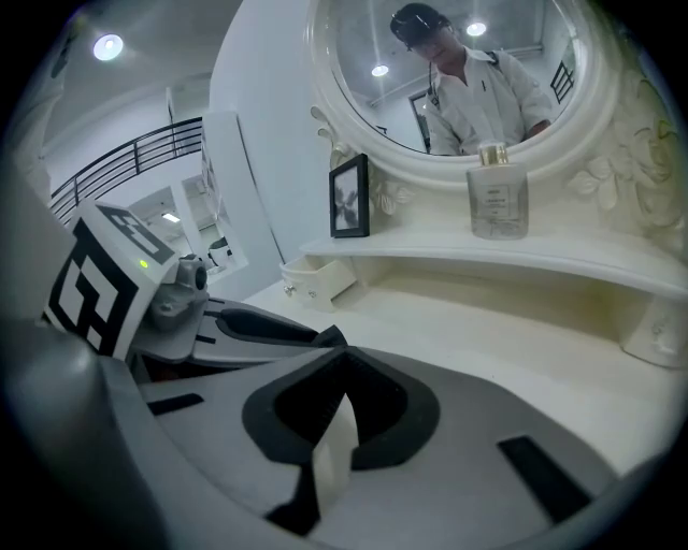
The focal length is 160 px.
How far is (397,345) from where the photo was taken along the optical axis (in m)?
0.170

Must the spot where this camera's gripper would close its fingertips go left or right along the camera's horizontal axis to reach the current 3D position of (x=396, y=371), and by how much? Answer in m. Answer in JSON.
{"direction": "right", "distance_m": 0.031}

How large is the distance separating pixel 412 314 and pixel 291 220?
0.755m

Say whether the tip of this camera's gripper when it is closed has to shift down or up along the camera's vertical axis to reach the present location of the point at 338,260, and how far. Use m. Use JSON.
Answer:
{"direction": "up", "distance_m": 0.071}

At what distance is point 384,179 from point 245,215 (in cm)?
109.2

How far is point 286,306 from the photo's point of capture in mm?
326

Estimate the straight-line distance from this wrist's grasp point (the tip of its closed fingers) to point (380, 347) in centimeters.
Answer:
8.8

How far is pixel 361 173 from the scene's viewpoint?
270 millimetres

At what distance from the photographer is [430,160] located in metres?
0.200

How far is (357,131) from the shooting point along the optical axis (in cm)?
25.6

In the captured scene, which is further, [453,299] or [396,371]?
[453,299]

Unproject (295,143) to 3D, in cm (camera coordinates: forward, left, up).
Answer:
(47.6, 18.4, 45.4)

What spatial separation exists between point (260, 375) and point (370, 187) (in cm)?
34.3

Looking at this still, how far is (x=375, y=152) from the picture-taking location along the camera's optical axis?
252 millimetres

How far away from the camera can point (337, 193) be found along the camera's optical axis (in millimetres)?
340

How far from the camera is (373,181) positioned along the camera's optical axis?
0.299 m

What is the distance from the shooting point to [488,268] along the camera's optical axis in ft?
0.684

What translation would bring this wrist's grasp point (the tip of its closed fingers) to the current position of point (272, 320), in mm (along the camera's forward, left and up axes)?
(31, 61, 7)

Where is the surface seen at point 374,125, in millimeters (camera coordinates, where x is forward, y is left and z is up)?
(259, -56, 293)

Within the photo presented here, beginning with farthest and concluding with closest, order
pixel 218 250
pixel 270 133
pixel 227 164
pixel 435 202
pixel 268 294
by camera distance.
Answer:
pixel 218 250
pixel 227 164
pixel 270 133
pixel 268 294
pixel 435 202

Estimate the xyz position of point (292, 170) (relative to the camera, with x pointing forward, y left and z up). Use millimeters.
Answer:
(570, 215, 402)

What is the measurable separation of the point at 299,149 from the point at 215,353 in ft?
2.066

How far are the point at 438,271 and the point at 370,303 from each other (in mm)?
146

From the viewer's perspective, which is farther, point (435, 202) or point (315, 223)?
point (315, 223)

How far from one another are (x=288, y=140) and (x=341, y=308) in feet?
2.098

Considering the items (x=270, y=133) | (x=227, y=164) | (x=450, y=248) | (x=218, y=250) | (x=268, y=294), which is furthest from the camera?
(x=218, y=250)

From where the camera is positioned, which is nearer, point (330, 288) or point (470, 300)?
point (470, 300)
